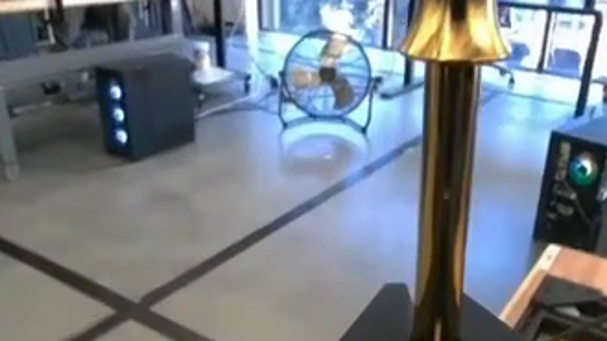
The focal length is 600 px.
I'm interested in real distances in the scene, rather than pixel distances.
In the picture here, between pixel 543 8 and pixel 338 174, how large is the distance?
2.154m

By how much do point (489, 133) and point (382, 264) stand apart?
72.41 inches

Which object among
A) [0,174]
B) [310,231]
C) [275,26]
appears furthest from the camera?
[275,26]

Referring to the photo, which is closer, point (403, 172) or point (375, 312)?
point (375, 312)

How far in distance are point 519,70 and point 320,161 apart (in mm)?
2226

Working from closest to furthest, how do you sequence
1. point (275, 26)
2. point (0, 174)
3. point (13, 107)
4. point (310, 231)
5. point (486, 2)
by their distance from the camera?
point (486, 2), point (310, 231), point (0, 174), point (13, 107), point (275, 26)

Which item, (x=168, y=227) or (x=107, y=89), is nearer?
(x=168, y=227)

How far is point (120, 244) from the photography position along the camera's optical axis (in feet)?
8.371

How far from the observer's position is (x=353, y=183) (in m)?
3.155

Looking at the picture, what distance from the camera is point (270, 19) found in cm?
549.4

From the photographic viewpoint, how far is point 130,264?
240.3 centimetres

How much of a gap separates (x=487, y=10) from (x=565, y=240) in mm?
2565

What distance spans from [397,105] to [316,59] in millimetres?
765

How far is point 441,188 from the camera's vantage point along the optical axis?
7.6 centimetres

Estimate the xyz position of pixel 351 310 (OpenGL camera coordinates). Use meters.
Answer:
(0.175, -0.499, -2.090)

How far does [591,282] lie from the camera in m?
0.652

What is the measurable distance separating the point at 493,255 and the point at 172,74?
6.760 ft

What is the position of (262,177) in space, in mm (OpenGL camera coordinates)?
(-203, -44, -3210)

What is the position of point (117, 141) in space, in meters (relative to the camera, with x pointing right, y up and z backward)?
(-1.021, 0.157, -3.470)

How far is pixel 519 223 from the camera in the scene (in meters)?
2.621

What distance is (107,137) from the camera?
3510mm

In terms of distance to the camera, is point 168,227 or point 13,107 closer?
point 168,227

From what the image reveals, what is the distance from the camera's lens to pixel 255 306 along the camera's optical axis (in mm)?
2115
